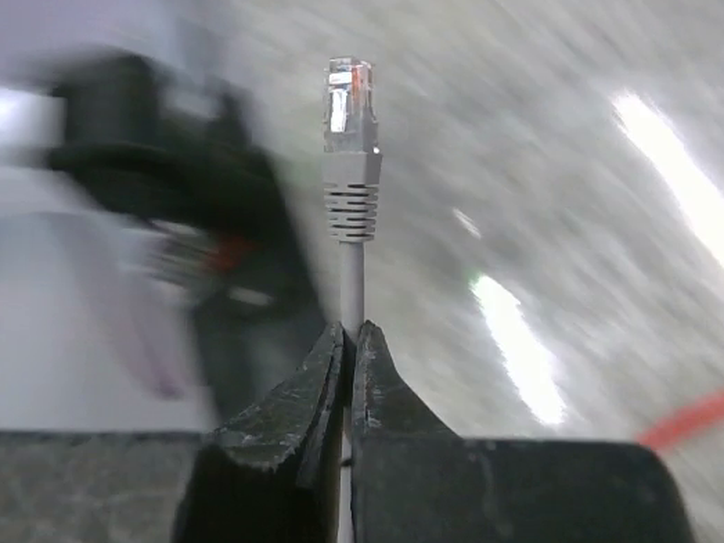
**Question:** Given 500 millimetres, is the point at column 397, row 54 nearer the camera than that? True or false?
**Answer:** true

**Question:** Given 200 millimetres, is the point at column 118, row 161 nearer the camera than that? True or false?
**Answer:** false

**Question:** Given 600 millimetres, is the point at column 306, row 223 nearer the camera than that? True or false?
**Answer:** true

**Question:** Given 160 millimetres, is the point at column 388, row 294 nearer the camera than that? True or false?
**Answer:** false

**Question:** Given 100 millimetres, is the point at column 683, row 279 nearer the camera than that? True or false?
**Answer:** false

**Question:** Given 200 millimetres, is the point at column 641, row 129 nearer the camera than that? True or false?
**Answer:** false

